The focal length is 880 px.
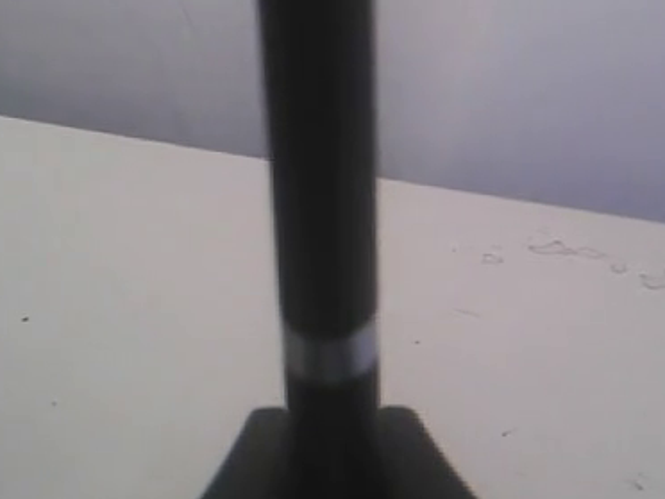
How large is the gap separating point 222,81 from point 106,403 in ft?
0.786

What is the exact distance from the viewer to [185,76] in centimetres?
55.8

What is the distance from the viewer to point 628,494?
315 mm

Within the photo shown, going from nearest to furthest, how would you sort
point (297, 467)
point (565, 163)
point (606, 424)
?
point (297, 467)
point (606, 424)
point (565, 163)

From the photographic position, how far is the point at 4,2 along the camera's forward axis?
58.8cm

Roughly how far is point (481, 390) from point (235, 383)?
0.104 m

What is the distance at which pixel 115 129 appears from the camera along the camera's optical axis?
0.630 meters

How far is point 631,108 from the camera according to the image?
43.5cm

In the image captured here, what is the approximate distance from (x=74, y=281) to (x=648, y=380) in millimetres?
270

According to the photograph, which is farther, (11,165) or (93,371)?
(11,165)

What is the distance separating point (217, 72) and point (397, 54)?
0.128 meters

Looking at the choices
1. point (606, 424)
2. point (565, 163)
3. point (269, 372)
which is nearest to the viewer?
point (606, 424)

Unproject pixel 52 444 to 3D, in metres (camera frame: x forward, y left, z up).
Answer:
(0.370, 0.118, -0.082)

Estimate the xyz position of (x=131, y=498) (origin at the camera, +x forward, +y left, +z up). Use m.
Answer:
(0.346, 0.079, -0.097)

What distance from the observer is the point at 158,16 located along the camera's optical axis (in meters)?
0.534

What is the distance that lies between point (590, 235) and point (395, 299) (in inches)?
3.71

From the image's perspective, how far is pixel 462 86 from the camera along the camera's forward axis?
46.8 centimetres

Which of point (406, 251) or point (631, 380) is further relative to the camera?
point (406, 251)

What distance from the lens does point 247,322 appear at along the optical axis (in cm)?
40.0

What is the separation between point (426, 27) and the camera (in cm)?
45.3

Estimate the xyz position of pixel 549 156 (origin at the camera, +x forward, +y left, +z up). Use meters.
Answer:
(0.475, -0.116, 0.050)

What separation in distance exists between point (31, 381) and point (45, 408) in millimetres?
19
